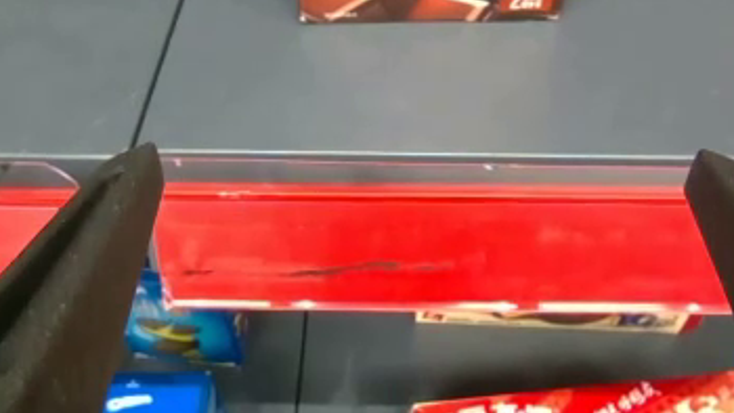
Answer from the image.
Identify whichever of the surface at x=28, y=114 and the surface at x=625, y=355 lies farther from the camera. the surface at x=625, y=355
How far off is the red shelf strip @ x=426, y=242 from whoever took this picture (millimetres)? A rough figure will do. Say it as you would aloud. one hundred ninety-three millimetres
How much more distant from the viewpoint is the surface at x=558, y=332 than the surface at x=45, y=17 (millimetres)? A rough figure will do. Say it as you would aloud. three hundred forty-three millimetres
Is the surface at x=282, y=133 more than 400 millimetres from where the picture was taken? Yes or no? no
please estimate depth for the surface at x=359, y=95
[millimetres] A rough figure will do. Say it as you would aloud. two hundred ten millimetres
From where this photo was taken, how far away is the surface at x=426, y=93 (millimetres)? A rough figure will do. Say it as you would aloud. two hundred ten millimetres
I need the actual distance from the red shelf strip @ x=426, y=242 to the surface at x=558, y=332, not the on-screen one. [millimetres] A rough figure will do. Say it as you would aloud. four hundred twenty-eight millimetres
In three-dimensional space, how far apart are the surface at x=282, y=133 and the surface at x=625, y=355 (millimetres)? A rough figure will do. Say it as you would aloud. four hundred sixty-one millimetres
